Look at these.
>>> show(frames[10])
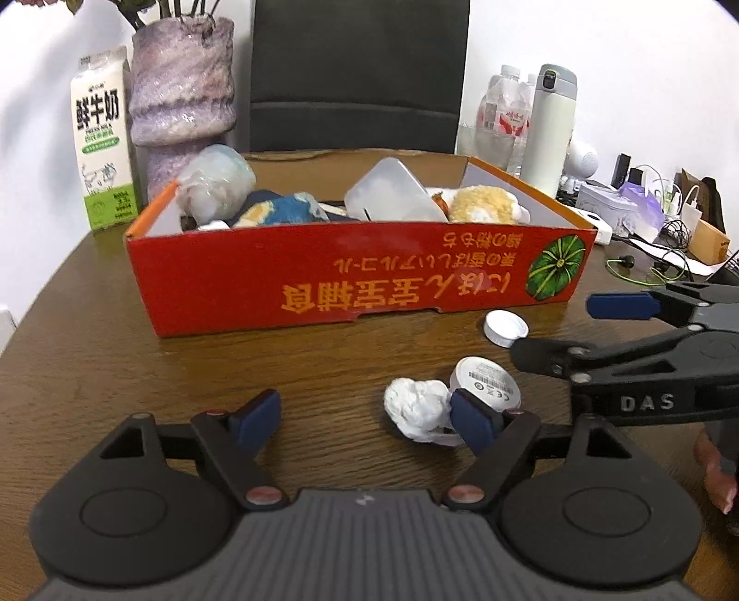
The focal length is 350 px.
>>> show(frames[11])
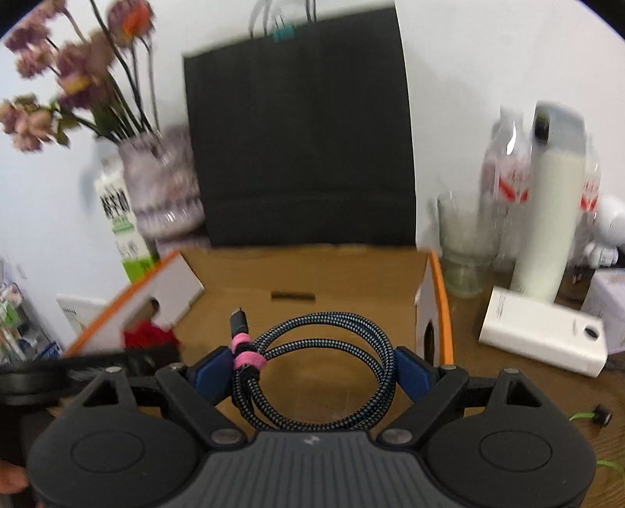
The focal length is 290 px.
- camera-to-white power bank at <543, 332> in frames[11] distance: 213 mm.
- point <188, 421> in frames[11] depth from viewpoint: 60 mm.
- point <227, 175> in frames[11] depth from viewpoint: 315 mm.
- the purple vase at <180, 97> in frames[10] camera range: 271 mm.
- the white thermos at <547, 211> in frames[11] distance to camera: 212 mm.
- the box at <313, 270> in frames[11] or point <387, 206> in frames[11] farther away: The box at <313, 270> in frames[11].
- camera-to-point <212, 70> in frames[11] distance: 252 mm.
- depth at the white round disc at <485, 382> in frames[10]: 159 mm.
